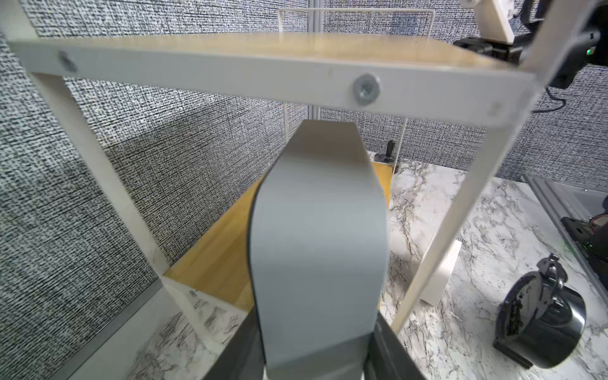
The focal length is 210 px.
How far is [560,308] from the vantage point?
0.766ft

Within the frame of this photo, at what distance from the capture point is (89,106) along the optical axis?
0.884ft

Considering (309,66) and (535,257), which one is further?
(535,257)

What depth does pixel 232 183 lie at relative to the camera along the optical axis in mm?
544

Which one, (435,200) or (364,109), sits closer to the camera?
(364,109)

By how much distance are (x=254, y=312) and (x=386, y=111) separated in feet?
0.273

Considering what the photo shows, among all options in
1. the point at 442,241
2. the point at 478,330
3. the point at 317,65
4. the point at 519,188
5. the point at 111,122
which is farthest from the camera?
the point at 519,188

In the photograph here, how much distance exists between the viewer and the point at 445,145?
0.725m

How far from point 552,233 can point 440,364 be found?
445mm

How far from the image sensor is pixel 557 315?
9.17 inches

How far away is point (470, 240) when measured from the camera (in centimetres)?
46.0

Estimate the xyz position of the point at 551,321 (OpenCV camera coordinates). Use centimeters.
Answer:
(26.7, 13.4, 23.5)

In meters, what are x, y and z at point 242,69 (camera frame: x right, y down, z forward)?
(-0.022, -0.038, 0.069)

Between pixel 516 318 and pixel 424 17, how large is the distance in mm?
688

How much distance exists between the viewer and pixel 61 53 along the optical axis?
89mm

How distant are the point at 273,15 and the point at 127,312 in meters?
0.657

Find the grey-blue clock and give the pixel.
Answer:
[315,247]

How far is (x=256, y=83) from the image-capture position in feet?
0.230
